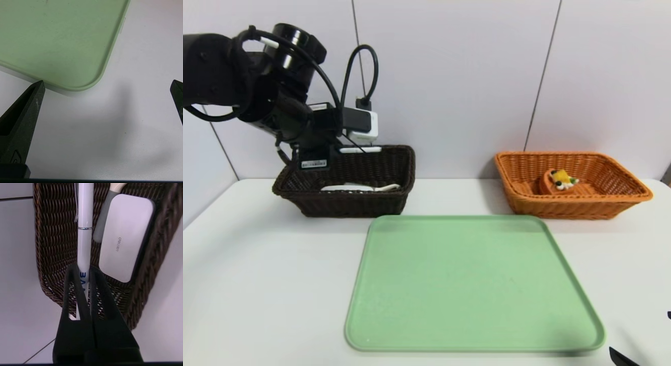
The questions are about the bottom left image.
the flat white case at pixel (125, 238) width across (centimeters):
6
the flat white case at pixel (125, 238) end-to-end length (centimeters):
12
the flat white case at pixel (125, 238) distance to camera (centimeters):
23
